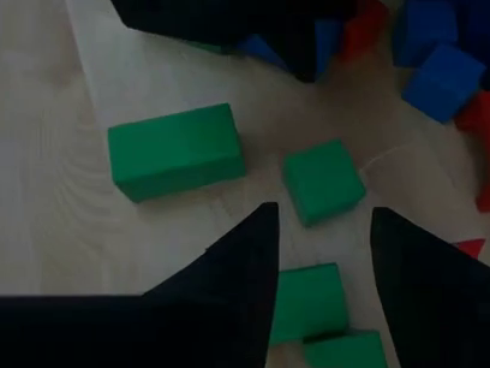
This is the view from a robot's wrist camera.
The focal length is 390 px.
To stop the small green cube at 321,182 from being pushed sideways into the longer green brick at 177,150, which side of the small green cube at 321,182 should a stopper go on, left or right, as the camera sees it?
=> left
If the photo were cut vertically halfway between the small green cube at 321,182 and the longer green brick at 177,150, would the longer green brick at 177,150 be on the left or right piece?
=> left
